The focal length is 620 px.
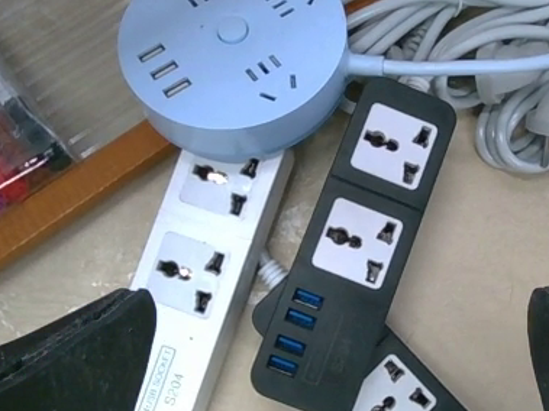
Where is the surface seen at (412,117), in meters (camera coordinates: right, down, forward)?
(0.067, -0.042, 0.294)

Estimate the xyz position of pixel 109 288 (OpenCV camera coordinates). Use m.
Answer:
(-0.085, 0.044, 0.346)

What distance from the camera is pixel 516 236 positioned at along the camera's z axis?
0.343m

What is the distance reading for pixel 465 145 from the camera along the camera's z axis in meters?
0.352

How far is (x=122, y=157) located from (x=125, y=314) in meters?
0.208

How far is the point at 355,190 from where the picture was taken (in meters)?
0.289

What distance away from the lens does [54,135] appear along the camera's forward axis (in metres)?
0.322

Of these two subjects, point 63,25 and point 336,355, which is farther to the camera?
point 63,25

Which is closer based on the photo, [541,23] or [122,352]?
[122,352]

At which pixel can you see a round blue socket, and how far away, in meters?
(231, 39), 0.296 meters

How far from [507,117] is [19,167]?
25.1 centimetres

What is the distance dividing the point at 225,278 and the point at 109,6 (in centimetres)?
16.7

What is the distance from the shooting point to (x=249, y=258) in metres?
0.314

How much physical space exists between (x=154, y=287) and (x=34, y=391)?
20.8 centimetres

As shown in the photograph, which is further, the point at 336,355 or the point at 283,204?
the point at 283,204

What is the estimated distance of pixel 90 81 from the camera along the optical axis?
1.150 ft

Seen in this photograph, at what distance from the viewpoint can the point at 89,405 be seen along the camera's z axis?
0.397ft

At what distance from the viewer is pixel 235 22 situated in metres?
0.299

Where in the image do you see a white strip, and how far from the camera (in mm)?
(204, 278), 307 mm
